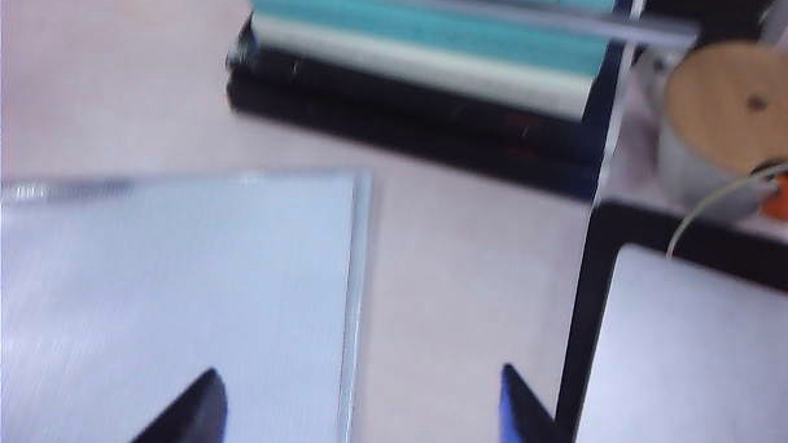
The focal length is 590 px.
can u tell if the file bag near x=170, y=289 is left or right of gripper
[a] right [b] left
b
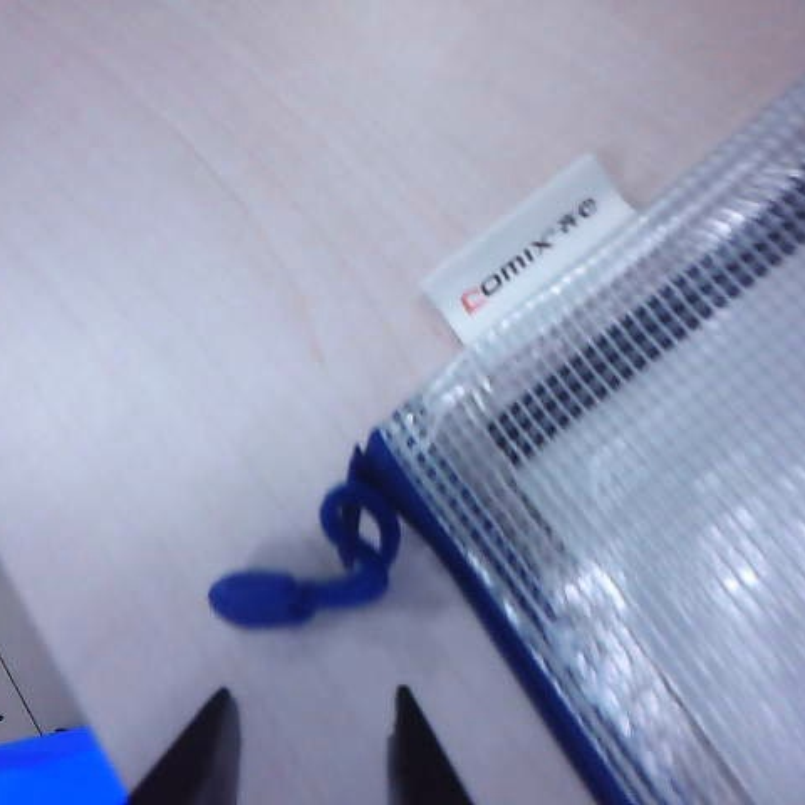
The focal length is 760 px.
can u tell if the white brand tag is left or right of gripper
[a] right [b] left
a
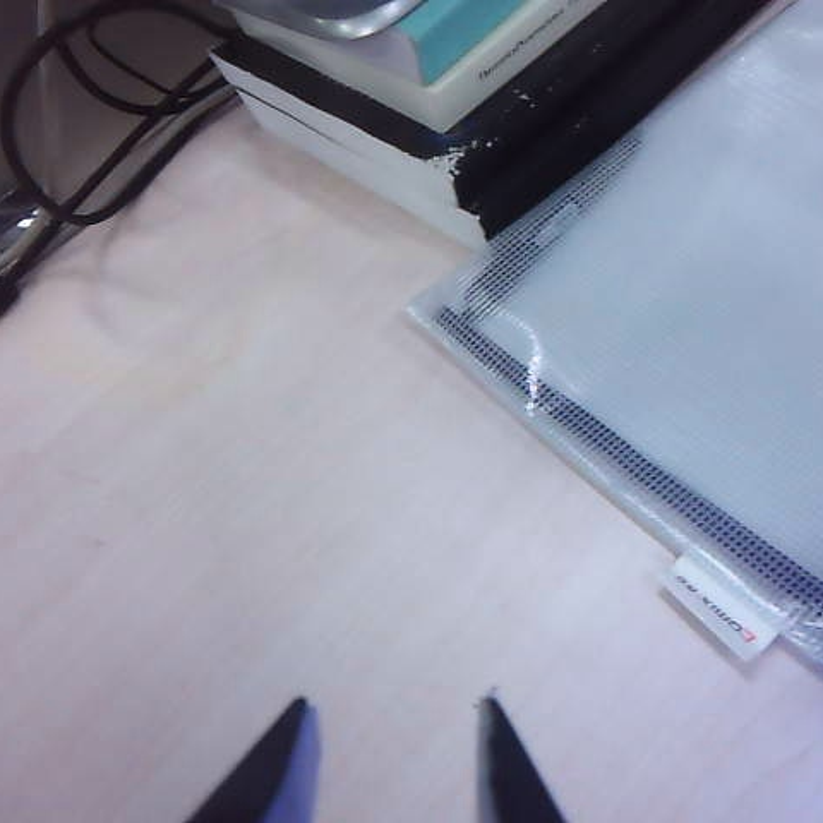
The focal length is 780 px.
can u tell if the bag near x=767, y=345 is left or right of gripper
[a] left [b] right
b
